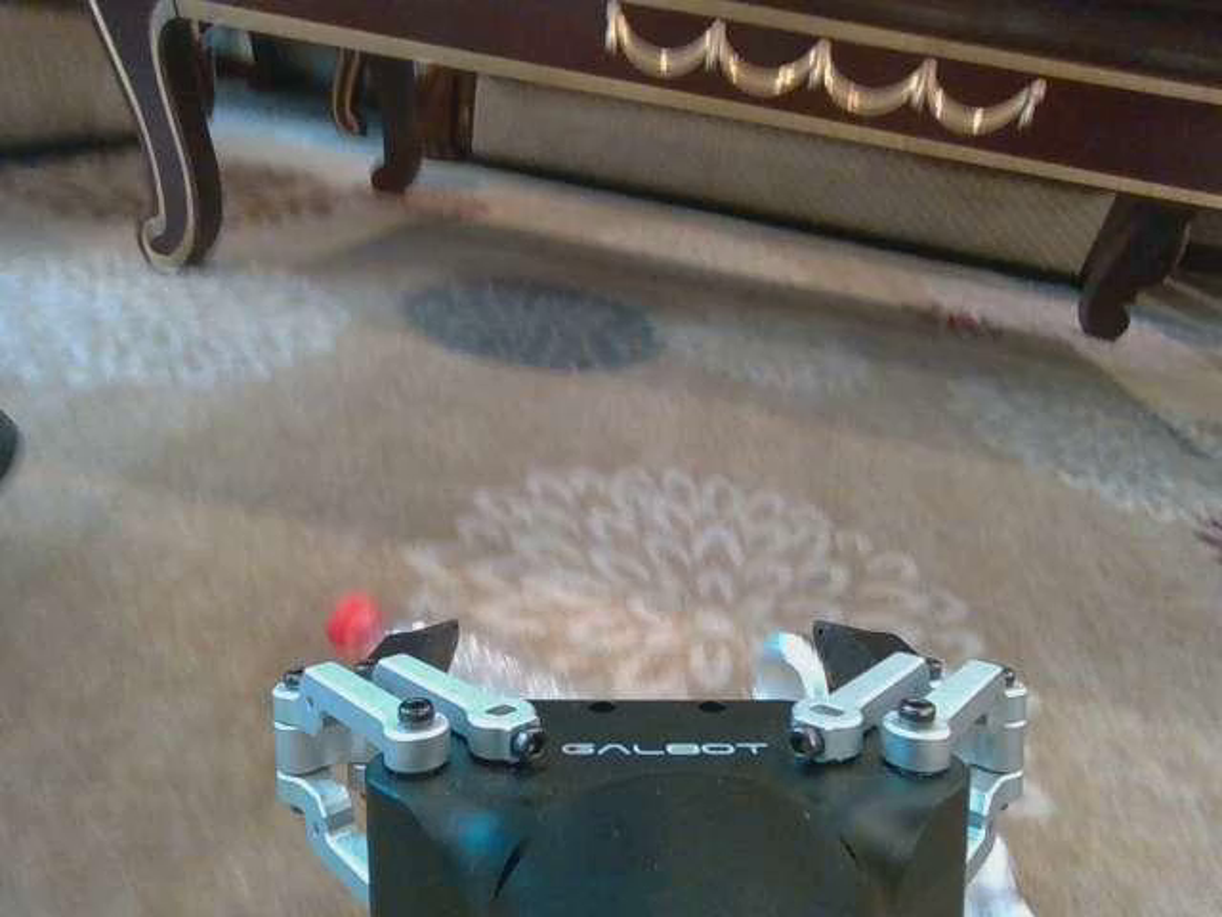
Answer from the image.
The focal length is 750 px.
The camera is 349 mm above the floor.
